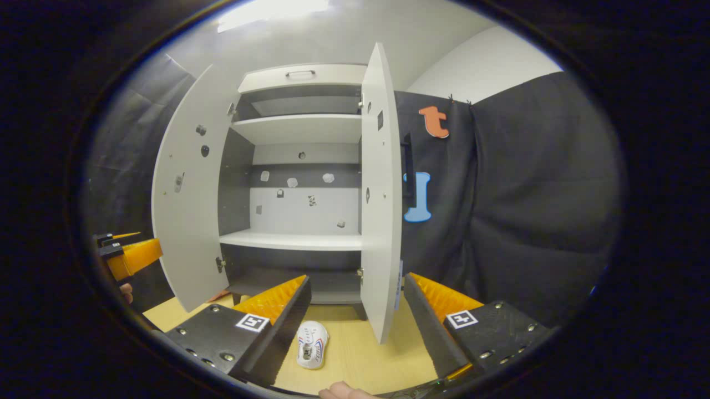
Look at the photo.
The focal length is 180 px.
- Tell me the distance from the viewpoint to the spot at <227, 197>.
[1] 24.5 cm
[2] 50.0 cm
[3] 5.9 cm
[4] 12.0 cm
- [2]
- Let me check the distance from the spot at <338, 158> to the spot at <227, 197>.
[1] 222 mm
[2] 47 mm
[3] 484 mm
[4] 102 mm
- [3]
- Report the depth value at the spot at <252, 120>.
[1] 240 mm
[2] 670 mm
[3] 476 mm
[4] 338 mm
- [3]
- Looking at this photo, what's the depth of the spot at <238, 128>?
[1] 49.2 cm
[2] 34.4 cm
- [1]
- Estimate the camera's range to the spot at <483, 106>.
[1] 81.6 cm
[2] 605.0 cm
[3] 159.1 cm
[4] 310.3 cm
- [1]
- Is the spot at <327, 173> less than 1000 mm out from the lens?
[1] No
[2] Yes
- [2]
